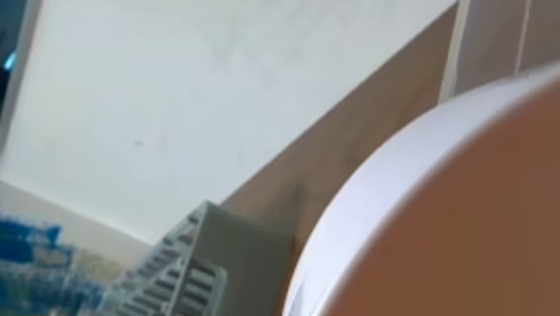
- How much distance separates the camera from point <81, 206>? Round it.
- About 50 inches
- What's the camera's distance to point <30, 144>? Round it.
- About 43 inches
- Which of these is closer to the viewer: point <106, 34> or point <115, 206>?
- Point <106, 34>
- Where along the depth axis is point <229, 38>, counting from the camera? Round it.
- About 29 inches
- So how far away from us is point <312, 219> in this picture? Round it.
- About 28 inches
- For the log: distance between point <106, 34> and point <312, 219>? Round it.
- About 13 inches
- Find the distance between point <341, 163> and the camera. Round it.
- About 28 inches
